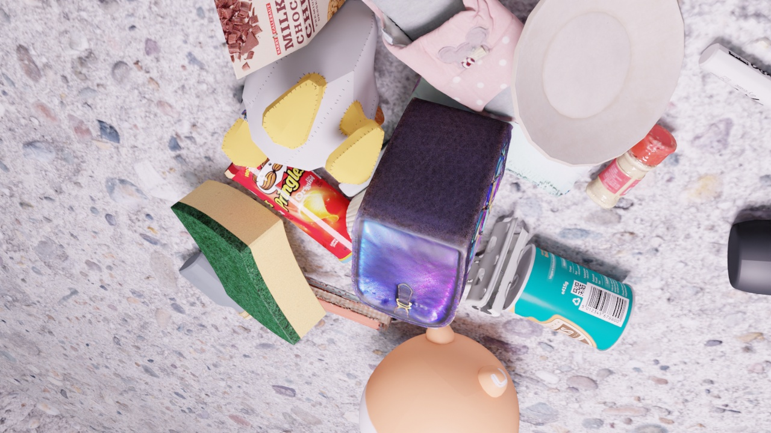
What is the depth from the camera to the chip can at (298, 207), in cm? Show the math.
Edge pixels: (229, 165), (351, 255)
Physical span across the line of sight ≈ 21.7 cm
Span in the image = sqrt((351 - 229)^2 + (255 - 165)^2) = 152 px
Focal length ≈ 550 px
Distance = focal length * physical span / span in the image = 550 * 21.7 / 152 = 78.5 cm
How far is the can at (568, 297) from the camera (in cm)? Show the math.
Edge pixels: (514, 275), (628, 322)
Physical span across the line of sight ≈ 16.7 cm
Span in the image = sqrt((628 - 514)^2 + (322 - 275)^2) = 123 px
Distance = focal length * physical span / span in the image = 550 * 16.7 / 123 = 74.7 cm
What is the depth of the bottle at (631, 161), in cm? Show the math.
Edge pixels: (593, 201), (669, 132)
Physical span across the line of sight ≈ 11.6 cm
Span in the image = sqrt((669 - 593)^2 + (201 - 132)^2) = 103 px
Distance = focal length * physical span / span in the image = 550 * 11.6 / 103 = 61.9 cm
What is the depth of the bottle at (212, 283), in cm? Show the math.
Edge pixels: (195, 252), (248, 318)
Physical span across the line of sight ≈ 16.5 cm
Span in the image = sqrt((248 - 195)^2 + (318 - 252)^2) = 85 px
Distance = focal length * physical span / span in the image = 550 * 16.5 / 85 = 106.8 cm
